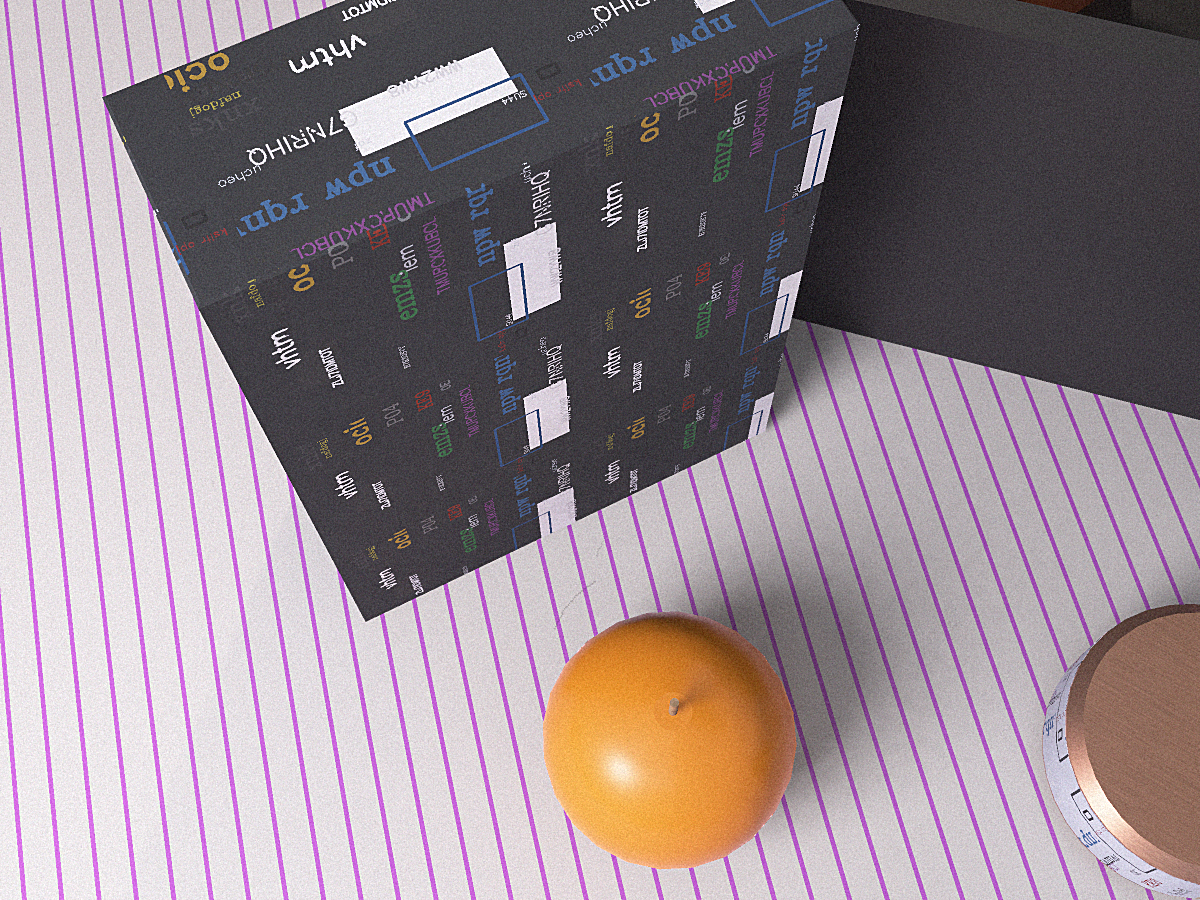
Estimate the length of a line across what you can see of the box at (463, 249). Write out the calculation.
Actual size ≈ 15.1 cm
Edge pixels: (227, 362), (850, 65)
Size in the image = √((850 − 227)² + (362 − 65)²) = 690 px
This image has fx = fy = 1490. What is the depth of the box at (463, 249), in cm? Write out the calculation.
Depth = focal length × actual size / size in the image = 1490 × 15.1 / 690 = 32.6 cm
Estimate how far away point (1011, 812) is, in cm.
46.7
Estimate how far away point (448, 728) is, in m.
0.479
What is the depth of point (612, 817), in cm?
41.4
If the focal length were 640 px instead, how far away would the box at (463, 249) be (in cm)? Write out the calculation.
Depth = focal length × actual size / size in the image = 640 × 15.1 / 690 = 14.0 cm
